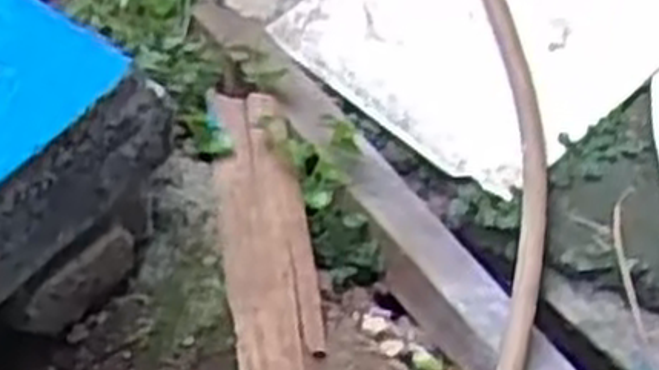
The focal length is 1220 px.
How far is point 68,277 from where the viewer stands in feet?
2.660

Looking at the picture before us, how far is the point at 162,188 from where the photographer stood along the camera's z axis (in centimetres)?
90.1

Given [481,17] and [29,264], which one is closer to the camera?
[29,264]

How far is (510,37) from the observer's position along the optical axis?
0.969m

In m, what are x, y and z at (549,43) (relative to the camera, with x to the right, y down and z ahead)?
(0.181, -0.117, 0.999)

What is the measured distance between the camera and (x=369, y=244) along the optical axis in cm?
90.3

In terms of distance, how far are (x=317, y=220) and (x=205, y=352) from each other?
0.131 m

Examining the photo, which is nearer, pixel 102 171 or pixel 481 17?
pixel 102 171

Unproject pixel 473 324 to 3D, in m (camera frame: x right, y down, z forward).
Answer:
(0.101, 0.097, 0.844)

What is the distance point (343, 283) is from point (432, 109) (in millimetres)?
164

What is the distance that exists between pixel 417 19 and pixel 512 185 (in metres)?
0.183

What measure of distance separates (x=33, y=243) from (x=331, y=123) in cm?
26.2

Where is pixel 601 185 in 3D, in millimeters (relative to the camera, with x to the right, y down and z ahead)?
(206, 0, 915)

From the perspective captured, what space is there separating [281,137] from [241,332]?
0.171 m

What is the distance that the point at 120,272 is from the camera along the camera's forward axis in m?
0.848

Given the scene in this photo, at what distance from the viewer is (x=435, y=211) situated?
36.92 inches

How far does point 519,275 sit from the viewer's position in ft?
2.784

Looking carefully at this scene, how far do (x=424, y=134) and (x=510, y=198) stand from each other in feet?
0.292

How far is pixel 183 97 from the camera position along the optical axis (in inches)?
37.89

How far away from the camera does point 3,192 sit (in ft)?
2.409
